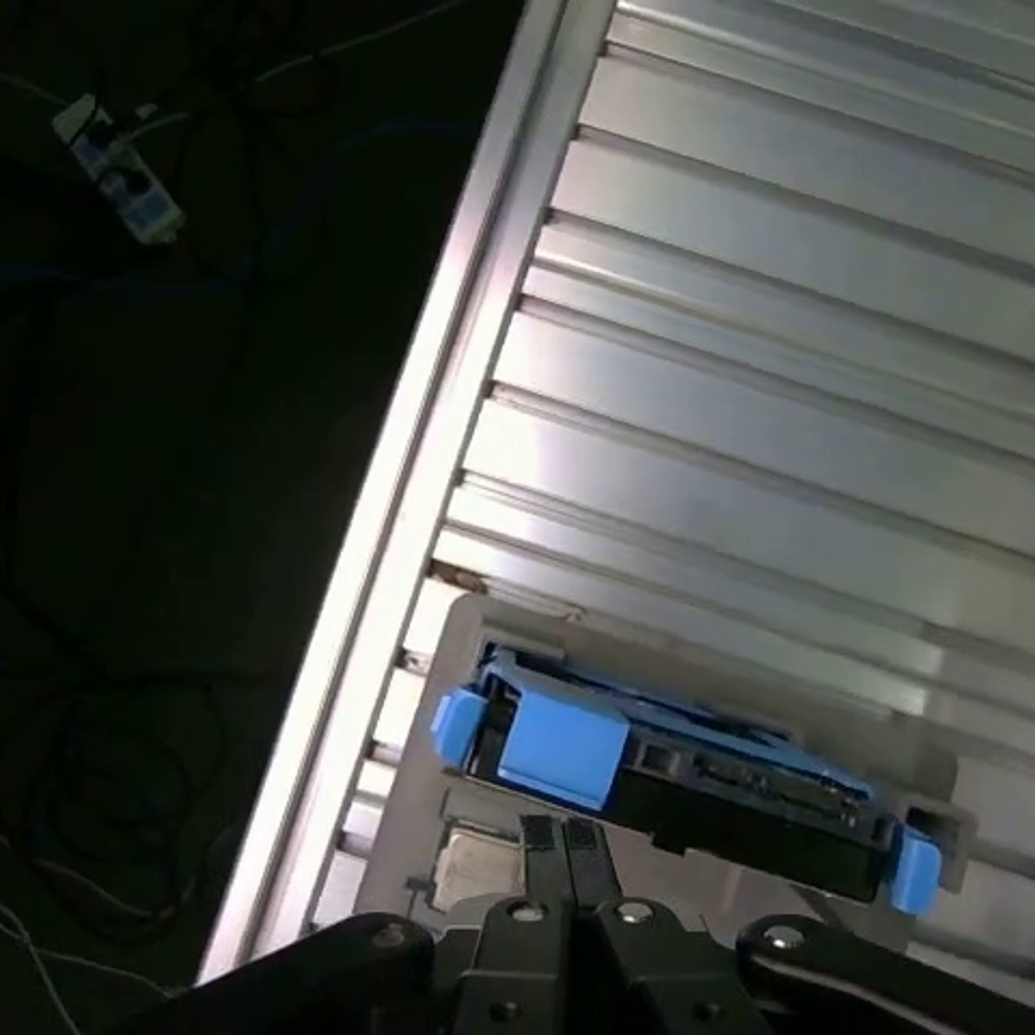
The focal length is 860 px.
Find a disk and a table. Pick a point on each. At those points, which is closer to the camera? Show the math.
Disk: at (682, 783), depth ≈ 20.0 cm
Table: at (854, 324), depth ≈ 36.2 cm
Depths: 20.0 < 36.2
Closer to the camera: disk
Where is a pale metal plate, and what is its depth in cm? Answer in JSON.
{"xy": [490, 630], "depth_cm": 34.6}
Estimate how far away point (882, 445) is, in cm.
35.9
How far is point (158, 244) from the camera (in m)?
1.20
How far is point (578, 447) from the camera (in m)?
0.36
